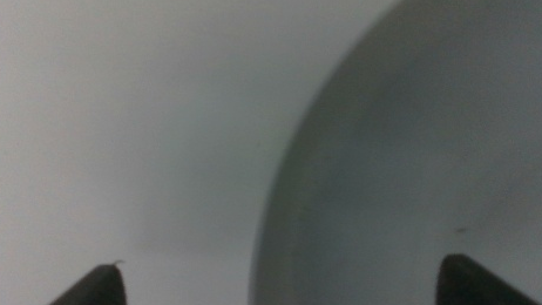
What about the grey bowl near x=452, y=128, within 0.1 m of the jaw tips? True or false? true
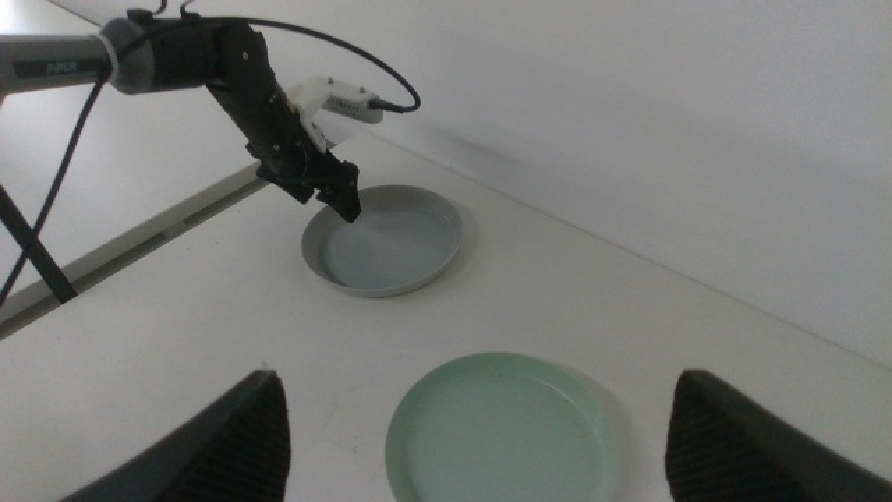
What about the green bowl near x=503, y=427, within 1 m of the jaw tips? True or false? true
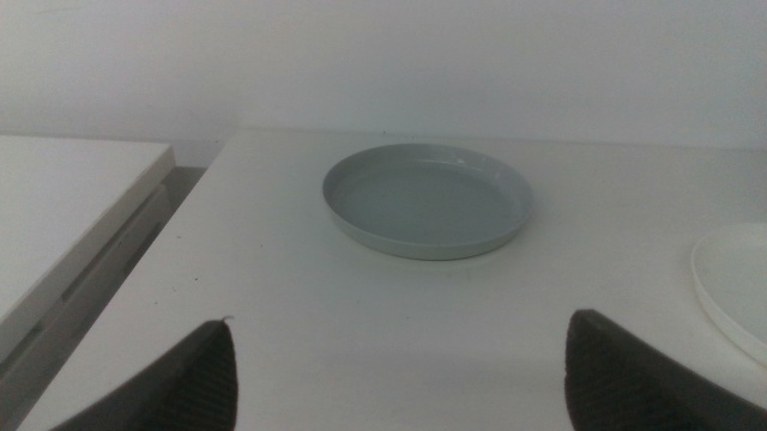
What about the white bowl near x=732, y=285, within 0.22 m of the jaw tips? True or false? false
